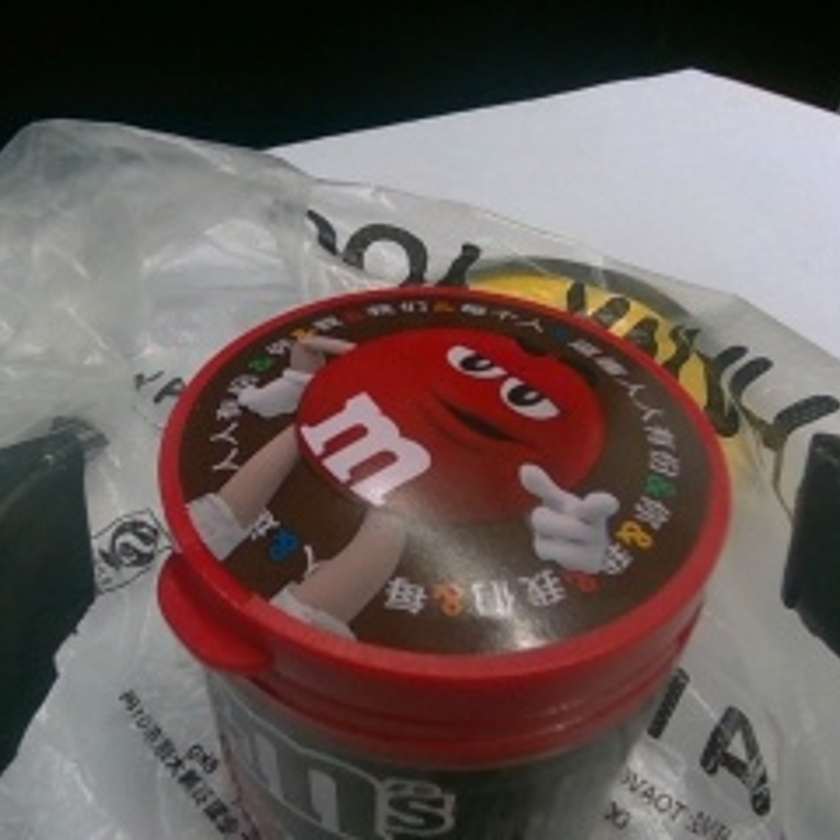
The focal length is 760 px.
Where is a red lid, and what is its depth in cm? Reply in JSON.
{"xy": [446, 474], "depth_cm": 7.9}
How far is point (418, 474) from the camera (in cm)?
8.0
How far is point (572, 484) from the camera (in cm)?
7.9
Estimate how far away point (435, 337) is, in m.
0.099
